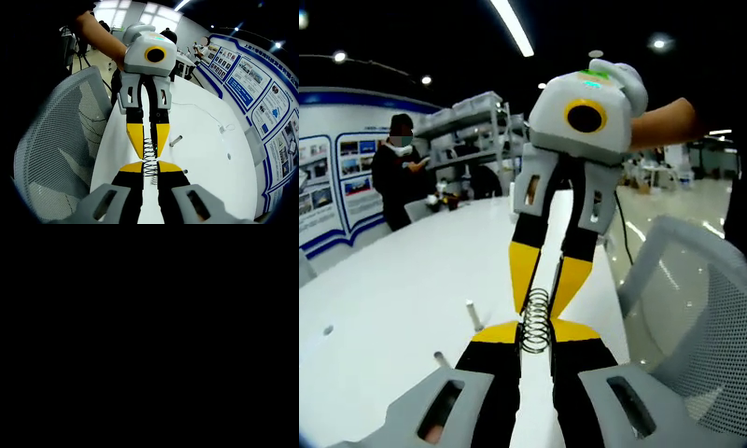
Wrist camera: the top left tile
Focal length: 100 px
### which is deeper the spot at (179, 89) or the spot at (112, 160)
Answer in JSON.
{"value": "spot at (179, 89)"}

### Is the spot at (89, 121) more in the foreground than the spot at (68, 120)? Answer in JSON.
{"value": false}

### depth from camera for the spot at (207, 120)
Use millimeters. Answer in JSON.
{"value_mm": 503}

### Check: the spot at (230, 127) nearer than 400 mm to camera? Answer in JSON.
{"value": false}

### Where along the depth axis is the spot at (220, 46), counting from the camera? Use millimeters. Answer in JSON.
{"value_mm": 2246}

